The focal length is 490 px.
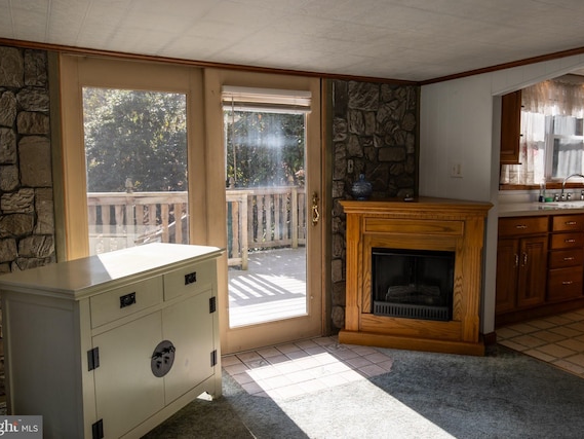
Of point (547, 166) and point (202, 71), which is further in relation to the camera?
point (547, 166)

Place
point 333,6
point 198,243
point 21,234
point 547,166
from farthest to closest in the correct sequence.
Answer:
point 547,166
point 198,243
point 21,234
point 333,6

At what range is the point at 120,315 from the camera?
2.17 m

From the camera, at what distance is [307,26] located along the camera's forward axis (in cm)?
245

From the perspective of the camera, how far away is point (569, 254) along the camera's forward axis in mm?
4345

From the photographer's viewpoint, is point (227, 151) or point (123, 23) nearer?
point (123, 23)

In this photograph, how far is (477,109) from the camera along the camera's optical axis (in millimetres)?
3637

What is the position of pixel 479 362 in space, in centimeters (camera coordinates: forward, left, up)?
(336, -129, -98)

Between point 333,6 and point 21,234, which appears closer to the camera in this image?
point 333,6

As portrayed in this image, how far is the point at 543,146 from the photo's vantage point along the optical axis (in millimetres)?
4933

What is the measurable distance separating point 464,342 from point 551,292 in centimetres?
132

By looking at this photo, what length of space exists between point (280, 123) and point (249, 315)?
1431 millimetres

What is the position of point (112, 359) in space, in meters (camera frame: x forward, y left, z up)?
(2.14, 0.77, -0.60)

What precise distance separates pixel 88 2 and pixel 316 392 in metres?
2.35

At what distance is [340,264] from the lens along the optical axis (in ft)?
12.8

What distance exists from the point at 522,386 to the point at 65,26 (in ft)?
10.6

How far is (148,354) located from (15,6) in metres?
1.64

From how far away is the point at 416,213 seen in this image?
3.52m

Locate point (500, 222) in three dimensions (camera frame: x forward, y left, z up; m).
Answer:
(3.93, -1.67, -0.02)

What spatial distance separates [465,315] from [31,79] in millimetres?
3163

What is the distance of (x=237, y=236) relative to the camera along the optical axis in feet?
11.8

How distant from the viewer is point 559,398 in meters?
2.82

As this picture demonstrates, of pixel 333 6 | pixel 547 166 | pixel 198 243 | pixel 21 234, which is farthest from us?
pixel 547 166
